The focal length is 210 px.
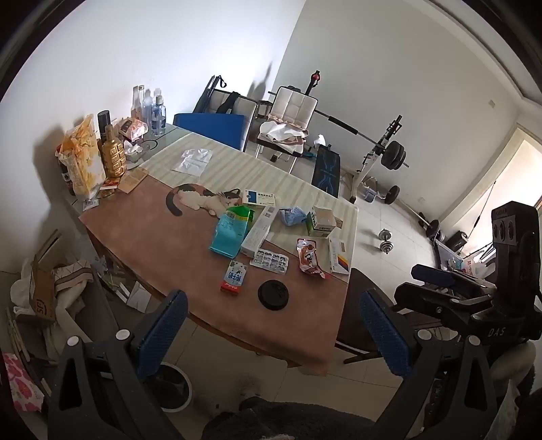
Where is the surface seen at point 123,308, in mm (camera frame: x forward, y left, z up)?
(938, 884, -469)

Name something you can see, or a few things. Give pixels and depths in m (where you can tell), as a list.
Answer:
- red snack wrapper (309, 260): 0.655 m
- gold bottle (113, 154): 0.546 m
- chip bag (83, 159)
- table (190, 271): 0.529 m
- black lid (273, 293): 0.548 m
- blister pack (270, 261): 0.619 m

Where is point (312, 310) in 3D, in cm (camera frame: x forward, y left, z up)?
(56.3, -11.7, -23.5)

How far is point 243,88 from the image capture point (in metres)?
1.579

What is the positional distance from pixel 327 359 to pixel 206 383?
787 mm

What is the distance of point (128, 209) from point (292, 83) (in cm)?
227.5

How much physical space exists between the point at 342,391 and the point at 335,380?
0.105m

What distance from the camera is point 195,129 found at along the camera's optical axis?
1.125 m

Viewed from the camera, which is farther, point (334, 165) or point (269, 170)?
point (334, 165)

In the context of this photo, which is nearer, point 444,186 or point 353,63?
point 353,63

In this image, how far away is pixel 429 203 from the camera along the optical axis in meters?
2.357

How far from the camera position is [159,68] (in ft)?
2.204

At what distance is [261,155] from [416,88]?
6.539ft

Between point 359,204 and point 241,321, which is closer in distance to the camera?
point 241,321

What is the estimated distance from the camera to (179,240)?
574 mm

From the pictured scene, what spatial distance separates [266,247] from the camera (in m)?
0.650

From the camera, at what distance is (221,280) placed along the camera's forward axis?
1.777ft

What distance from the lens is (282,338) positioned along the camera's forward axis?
0.492 metres
